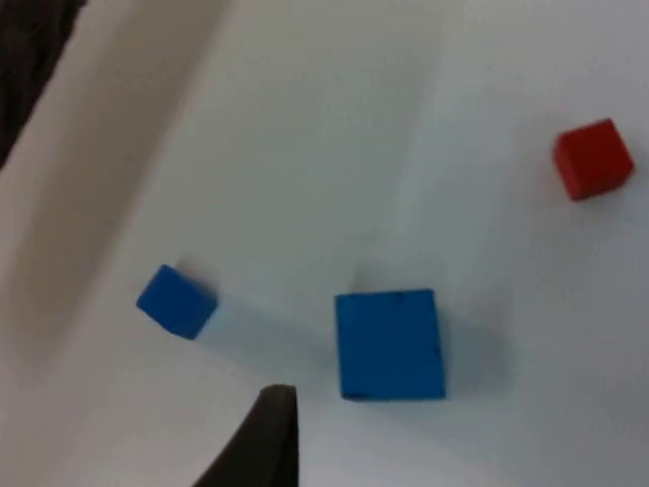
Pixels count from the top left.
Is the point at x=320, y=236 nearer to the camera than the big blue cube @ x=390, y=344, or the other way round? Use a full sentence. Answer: Of the big blue cube @ x=390, y=344 and the point at x=320, y=236, the shallower in depth is the big blue cube @ x=390, y=344.
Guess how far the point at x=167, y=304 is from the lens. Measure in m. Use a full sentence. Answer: The point at x=167, y=304 appears at a camera distance of 0.340 m.
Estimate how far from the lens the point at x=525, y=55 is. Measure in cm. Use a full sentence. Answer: Looking through the camera, the point at x=525, y=55 is about 37.4 cm away.
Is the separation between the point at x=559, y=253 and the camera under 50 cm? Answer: yes
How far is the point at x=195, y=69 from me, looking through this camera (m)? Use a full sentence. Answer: Seen from the camera, the point at x=195, y=69 lies at a depth of 0.410 m.
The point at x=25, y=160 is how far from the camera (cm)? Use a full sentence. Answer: The point at x=25, y=160 is at a depth of 41.4 cm.
